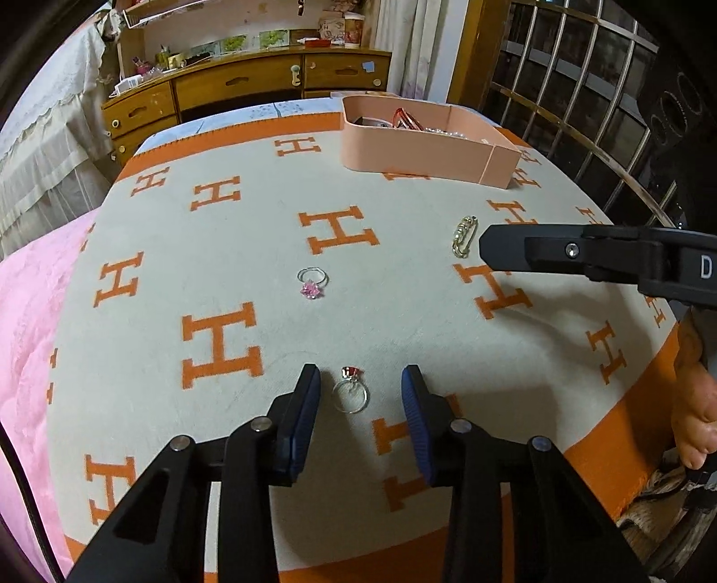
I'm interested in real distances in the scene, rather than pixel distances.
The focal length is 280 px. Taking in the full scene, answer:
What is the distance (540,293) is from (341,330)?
0.147 m

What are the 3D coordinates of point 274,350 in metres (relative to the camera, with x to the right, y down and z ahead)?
(-0.042, 0.023, 0.134)

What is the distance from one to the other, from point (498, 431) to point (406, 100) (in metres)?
0.355

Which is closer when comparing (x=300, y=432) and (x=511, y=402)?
(x=300, y=432)

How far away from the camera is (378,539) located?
88 mm

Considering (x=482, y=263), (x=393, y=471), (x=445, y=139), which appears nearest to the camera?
(x=393, y=471)

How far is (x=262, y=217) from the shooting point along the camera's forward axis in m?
0.189

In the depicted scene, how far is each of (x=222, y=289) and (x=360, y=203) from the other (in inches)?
4.73

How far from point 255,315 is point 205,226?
95mm

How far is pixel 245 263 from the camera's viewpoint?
0.538 feet

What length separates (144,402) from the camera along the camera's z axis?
10.9 centimetres

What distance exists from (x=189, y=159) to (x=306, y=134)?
14.3 centimetres

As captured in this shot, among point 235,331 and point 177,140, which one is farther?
point 177,140

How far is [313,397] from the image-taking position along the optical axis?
0.101 metres

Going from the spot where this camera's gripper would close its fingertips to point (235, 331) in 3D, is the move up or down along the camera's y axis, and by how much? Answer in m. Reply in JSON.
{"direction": "up", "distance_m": 0.020}

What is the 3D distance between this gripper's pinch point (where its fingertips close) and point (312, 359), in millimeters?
23

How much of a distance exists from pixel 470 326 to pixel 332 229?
111 millimetres

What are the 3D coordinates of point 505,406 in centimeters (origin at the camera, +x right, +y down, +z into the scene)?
(7.9, 5.5, 12.5)

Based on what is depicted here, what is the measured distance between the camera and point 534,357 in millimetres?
143

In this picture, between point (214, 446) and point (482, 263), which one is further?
point (482, 263)

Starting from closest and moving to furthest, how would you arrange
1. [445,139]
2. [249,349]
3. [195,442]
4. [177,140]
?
[195,442] < [249,349] < [445,139] < [177,140]

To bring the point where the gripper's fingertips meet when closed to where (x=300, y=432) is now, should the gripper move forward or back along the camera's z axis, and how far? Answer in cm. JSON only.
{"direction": "back", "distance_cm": 5.2}

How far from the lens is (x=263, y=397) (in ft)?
0.396

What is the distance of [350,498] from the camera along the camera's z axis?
0.099 m

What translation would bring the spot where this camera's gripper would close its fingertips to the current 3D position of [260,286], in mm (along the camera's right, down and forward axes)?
(-57, -45, 25)

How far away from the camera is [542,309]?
0.536 ft

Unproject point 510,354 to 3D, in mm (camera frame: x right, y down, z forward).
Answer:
(91, 29, 143)
